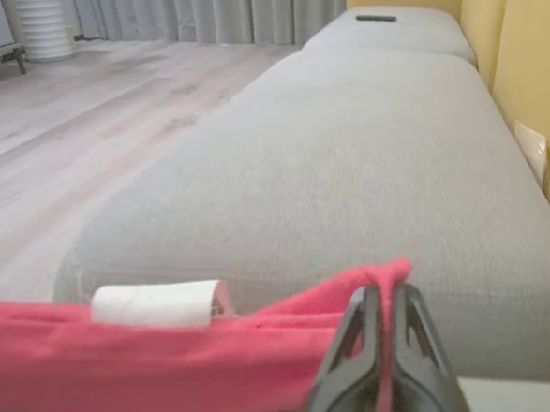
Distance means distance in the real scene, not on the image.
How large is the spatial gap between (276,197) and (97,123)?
1.739m

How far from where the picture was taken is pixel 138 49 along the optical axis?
359.0cm

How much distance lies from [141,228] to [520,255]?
1.265ft

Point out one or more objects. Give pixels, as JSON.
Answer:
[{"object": "red band", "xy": [14, 360]}]

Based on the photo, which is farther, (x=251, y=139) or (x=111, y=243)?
(x=251, y=139)

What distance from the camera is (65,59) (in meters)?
3.315

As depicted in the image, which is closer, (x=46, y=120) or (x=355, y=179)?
(x=355, y=179)

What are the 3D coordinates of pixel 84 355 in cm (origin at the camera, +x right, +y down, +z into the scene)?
(-7.0, 5.6, 18.4)

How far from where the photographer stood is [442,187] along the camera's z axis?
52.2 centimetres

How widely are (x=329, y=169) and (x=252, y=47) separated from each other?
3.174 meters

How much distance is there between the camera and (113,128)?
6.527 ft

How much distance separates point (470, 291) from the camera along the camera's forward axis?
1.289ft

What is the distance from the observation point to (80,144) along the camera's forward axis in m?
1.845

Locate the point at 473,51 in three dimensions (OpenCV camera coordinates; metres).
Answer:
(0.663, -0.529, 1.515)

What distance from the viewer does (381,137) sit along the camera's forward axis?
0.658 m

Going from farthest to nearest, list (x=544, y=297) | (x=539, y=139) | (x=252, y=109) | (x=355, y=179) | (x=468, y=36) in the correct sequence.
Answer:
(x=468, y=36), (x=252, y=109), (x=539, y=139), (x=355, y=179), (x=544, y=297)

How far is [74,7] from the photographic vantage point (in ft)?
12.851

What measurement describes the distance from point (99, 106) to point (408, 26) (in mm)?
1392
